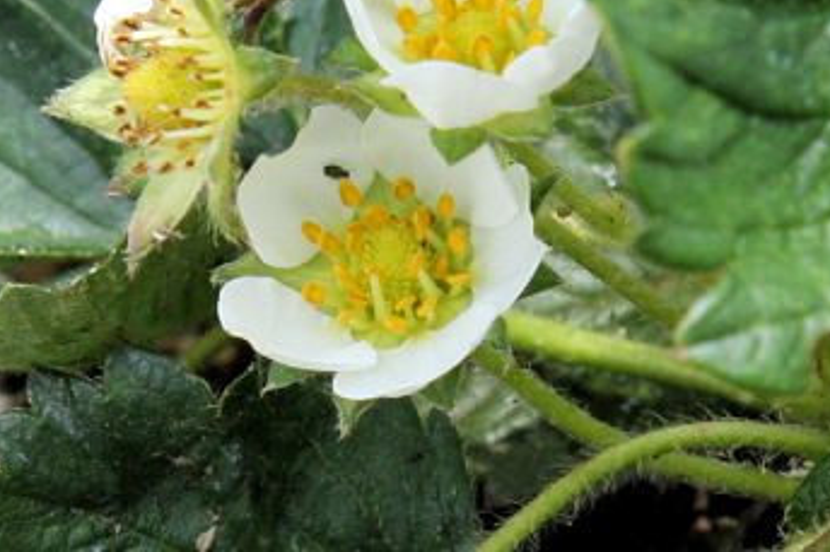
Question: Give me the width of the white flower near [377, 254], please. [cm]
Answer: Roughly 2.5 centimetres.

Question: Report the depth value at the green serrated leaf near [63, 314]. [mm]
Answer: Maybe 208 millimetres.

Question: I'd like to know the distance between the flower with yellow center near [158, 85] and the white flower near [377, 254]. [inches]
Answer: Close to 0.9 inches.

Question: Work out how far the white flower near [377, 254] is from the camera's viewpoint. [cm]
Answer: Roughly 20.3 centimetres from the viewpoint.

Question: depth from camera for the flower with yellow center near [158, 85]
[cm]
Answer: The camera is 19.1 centimetres from the flower with yellow center near [158, 85].

